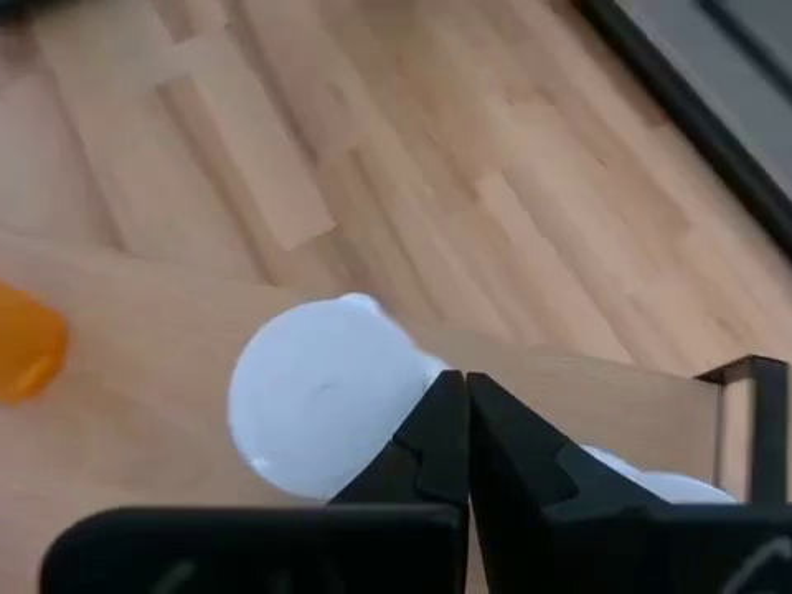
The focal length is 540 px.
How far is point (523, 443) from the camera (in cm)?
7.3
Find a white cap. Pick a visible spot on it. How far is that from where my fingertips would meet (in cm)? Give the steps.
Where the fingertips would meet: at (470, 390), depth ≈ 10.9 cm
White cap: at (332, 378), depth ≈ 10.6 cm
Forward = object depth - fingertip depth = 10.6 - 10.9 = -0.3 cm
Right of the fingertips ≈ -2.7 cm
Down from the fingertips ≈ -0.3 cm
Distance = √(forward² + right² + down²) = √((-0.3)² + (-2.7)² + (-0.3)²) = 2.7 cm
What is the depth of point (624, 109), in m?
0.399
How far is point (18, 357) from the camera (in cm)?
17.2
